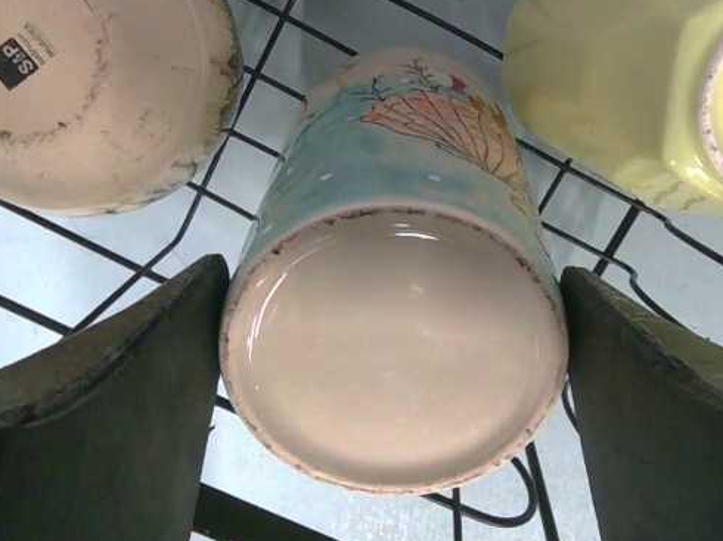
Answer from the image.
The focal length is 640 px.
In an upside-down mirrored copy of this picture, flipped only top to bottom, which half holds the painted mug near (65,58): left or right? Answer: left
Does a rightward nudge carry the painted mug away from the centre or toward the centre of the image? Answer: toward the centre
